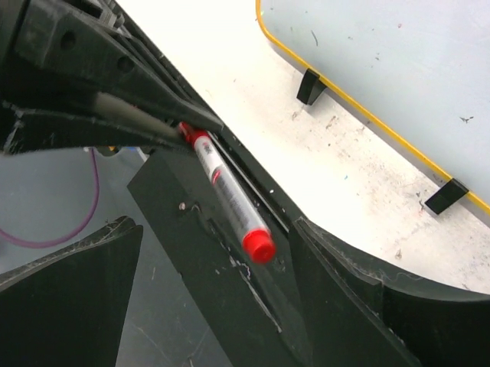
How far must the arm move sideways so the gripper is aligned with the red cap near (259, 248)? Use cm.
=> About 1.6 cm right, I think.
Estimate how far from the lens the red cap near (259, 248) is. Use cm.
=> The camera is 11.4 cm from the red cap near (259, 248).
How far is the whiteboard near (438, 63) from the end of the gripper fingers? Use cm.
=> About 17.0 cm.
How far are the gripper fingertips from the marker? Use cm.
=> Estimated at 3.0 cm.
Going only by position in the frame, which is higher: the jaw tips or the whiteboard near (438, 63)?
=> In the frame, the whiteboard near (438, 63) appears higher than the jaw tips.
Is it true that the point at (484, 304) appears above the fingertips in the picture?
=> No.
